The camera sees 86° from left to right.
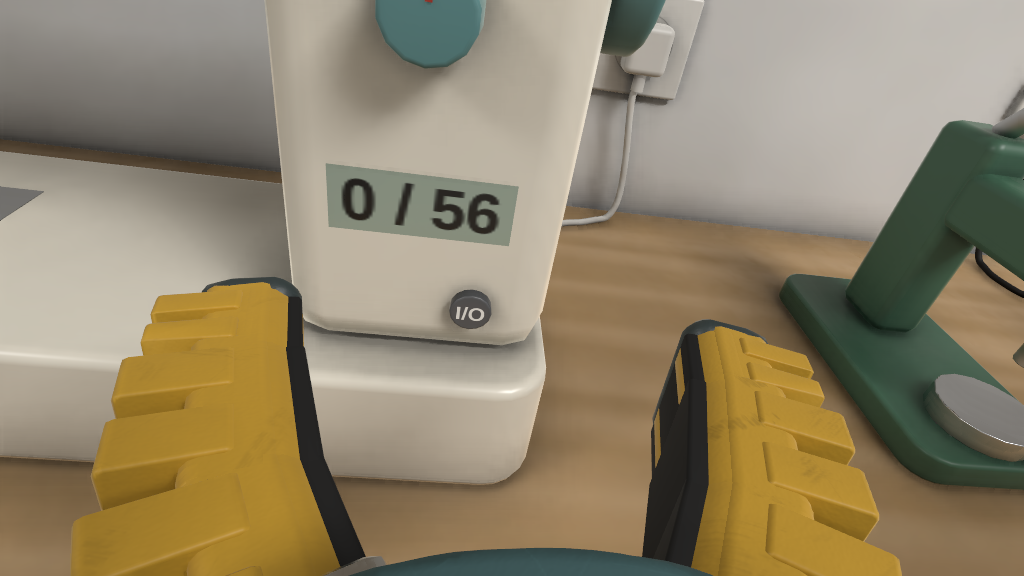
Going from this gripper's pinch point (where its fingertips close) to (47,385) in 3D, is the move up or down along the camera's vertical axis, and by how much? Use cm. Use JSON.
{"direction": "down", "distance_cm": 2.1}

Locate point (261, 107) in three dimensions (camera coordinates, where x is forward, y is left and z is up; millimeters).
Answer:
(503, 228, 165)

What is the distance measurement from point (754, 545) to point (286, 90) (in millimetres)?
187

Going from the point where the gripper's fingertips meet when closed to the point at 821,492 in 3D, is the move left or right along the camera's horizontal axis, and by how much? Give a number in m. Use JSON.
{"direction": "right", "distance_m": 0.047}

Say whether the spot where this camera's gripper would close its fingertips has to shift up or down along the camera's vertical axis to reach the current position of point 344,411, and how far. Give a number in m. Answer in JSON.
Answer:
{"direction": "down", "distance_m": 0.035}

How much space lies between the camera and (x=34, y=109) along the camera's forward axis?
1.630 feet

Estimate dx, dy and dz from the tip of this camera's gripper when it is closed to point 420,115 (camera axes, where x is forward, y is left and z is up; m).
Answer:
(0.072, 0.027, 0.079)

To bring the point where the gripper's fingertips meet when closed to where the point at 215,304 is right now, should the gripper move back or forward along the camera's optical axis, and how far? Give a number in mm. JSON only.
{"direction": "back", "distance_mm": 20}

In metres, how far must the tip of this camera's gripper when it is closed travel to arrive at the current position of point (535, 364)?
0.143

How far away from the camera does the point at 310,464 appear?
0.072m

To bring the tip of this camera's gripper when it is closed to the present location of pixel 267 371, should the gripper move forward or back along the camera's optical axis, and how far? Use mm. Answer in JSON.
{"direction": "back", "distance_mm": 33}

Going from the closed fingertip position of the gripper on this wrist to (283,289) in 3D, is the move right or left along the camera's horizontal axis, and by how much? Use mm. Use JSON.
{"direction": "left", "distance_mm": 40}

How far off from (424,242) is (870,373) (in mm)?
327

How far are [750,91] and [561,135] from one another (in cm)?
39.3

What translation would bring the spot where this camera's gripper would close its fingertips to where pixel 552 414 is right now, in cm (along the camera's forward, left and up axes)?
(21.1, -2.8, -5.6)

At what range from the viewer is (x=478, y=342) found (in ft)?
0.837

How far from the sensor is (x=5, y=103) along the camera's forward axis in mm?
493

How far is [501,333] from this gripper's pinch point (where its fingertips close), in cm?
13.1

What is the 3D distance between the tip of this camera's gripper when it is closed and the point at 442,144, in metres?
0.107

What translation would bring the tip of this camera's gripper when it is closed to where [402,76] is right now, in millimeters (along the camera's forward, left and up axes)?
(65, 32, 89)
